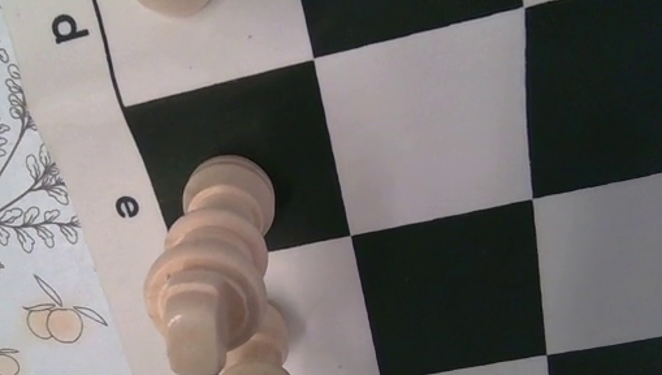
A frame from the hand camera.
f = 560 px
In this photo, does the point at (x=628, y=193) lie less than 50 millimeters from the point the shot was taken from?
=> No.
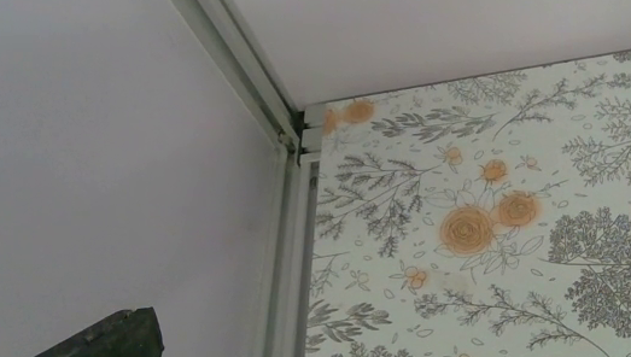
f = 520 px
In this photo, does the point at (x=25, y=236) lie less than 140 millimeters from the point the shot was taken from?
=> No.
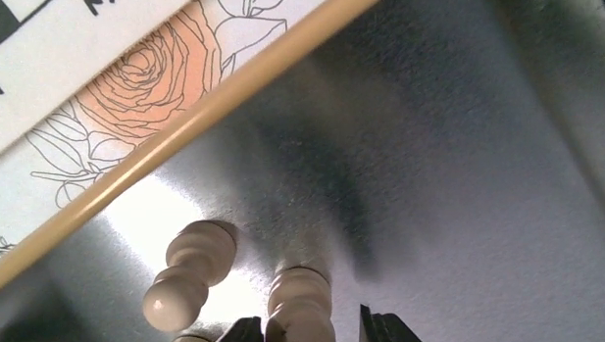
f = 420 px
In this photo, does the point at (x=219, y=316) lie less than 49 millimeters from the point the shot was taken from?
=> No.
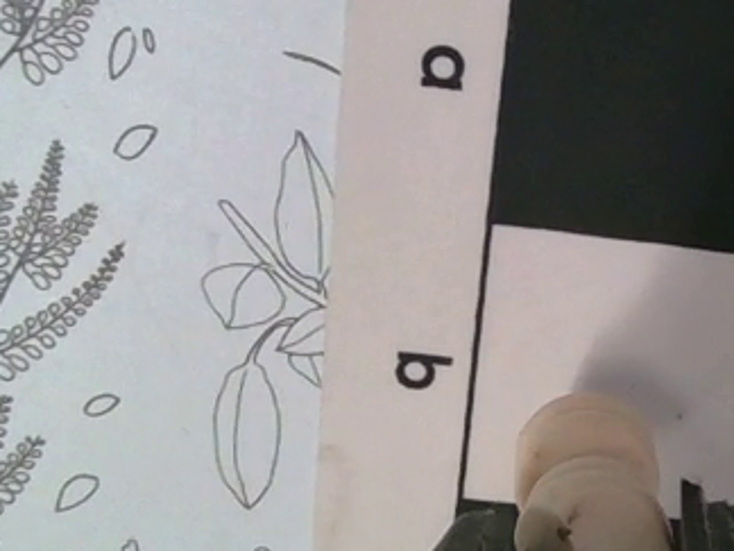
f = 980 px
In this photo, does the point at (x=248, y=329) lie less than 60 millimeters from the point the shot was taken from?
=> No.
